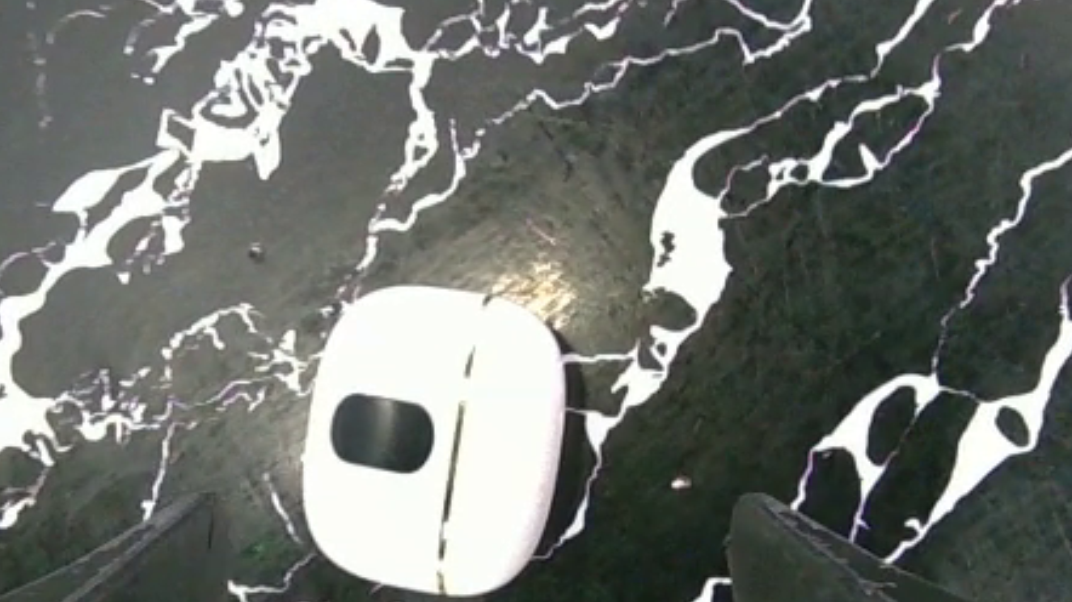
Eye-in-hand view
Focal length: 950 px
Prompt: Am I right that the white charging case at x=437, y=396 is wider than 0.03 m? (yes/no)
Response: yes

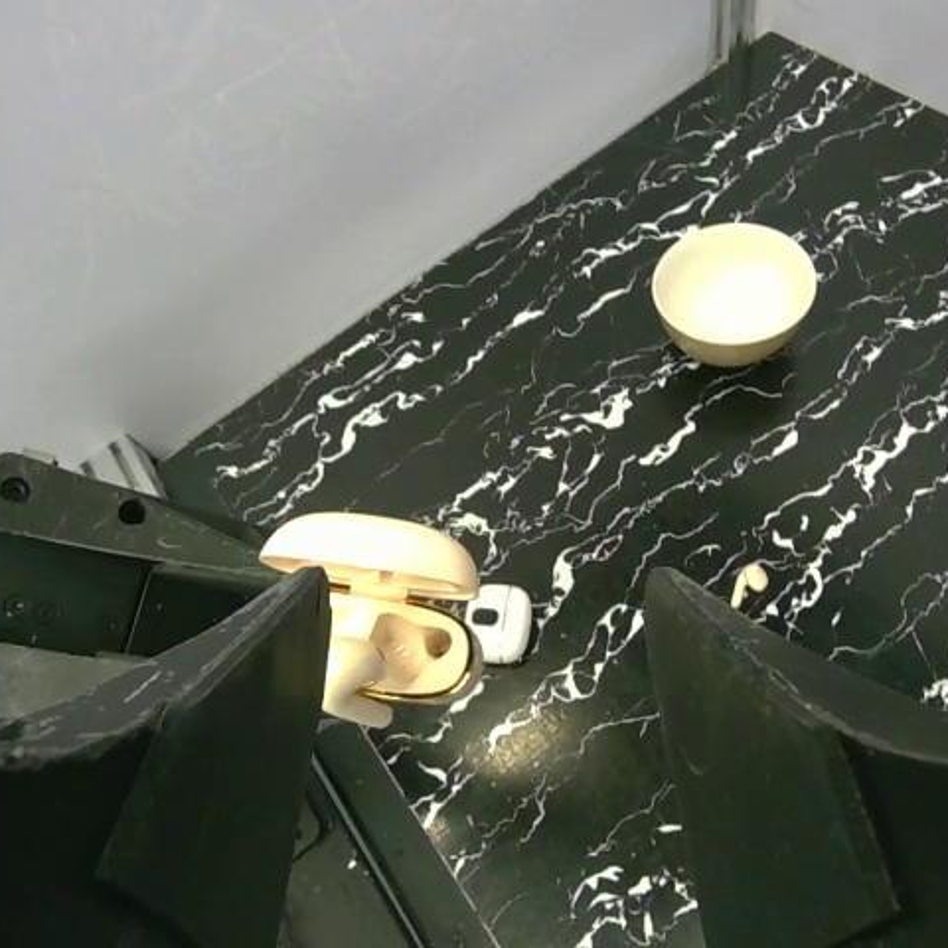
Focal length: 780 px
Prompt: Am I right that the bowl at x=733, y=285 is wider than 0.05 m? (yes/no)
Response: yes

